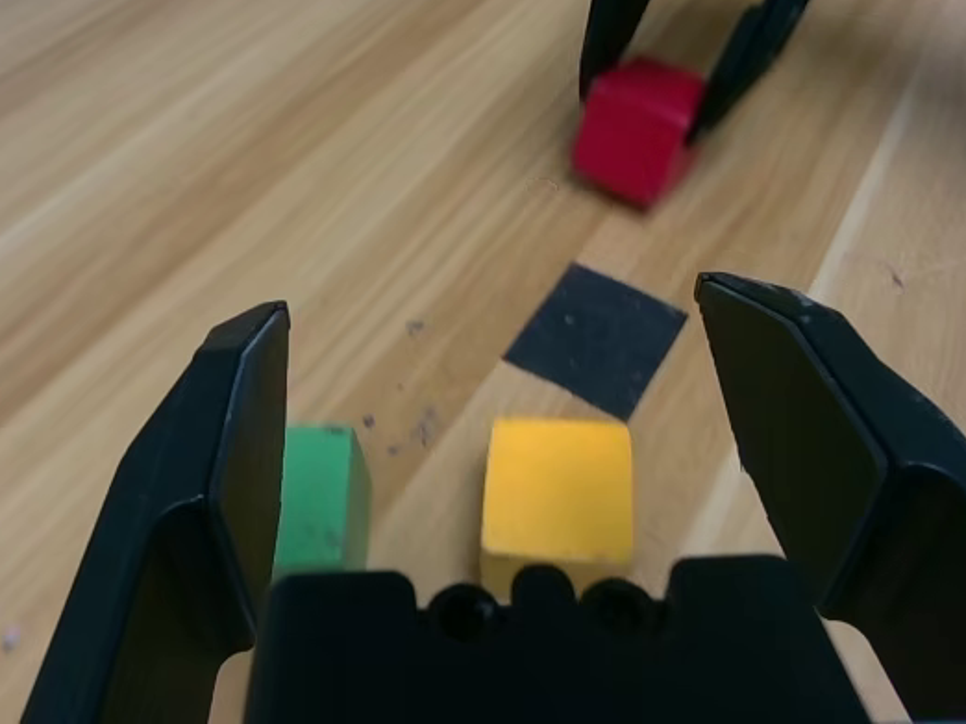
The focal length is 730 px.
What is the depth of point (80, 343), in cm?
27.7
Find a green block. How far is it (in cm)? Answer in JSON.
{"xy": [315, 499], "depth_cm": 18.9}
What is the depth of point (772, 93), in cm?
34.4
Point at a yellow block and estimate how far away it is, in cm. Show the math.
Location: (557, 484)
Edges: (482, 508), (633, 508)
Size in pixels = 633 - 482 = 151 px
Real size ~ 3.9 cm
Distance from the camera = focal length * real size / size in pixels = 730 * 3.9 / 151 = 18.9 cm
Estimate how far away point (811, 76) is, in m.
0.35
